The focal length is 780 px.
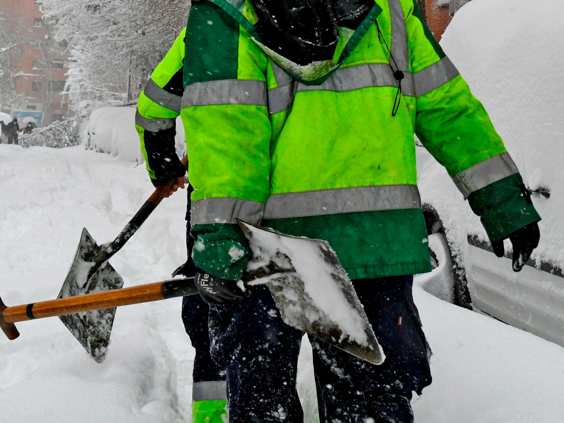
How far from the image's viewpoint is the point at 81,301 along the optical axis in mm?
2480

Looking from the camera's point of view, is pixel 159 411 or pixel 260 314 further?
pixel 159 411

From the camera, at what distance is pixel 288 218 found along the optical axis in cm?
199

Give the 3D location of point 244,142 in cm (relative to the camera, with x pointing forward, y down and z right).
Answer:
(190, -17, -9)

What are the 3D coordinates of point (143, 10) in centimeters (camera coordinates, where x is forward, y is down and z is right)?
(1483, -394, -271)

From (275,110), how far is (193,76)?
0.74 feet

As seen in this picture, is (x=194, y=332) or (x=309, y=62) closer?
(x=309, y=62)

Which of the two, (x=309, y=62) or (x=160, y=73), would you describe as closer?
(x=309, y=62)

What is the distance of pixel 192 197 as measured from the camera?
1.98m

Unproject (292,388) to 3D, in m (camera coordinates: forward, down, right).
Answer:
(2.10, 0.45, 0.02)

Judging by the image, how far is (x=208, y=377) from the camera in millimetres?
2560

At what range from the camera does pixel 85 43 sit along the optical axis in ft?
68.0

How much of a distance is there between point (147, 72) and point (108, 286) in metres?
19.0

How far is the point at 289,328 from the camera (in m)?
2.07

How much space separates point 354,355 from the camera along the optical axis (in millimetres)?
1844

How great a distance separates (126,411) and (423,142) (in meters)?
1.26

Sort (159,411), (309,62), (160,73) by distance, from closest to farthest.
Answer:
(309,62)
(160,73)
(159,411)

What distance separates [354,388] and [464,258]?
73.4 inches

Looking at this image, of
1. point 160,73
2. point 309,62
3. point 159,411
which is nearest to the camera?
point 309,62

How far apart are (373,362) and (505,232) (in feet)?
2.03

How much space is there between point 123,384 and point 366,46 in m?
1.54

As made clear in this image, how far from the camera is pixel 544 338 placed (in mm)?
3078

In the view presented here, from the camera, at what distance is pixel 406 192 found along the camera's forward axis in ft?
6.53
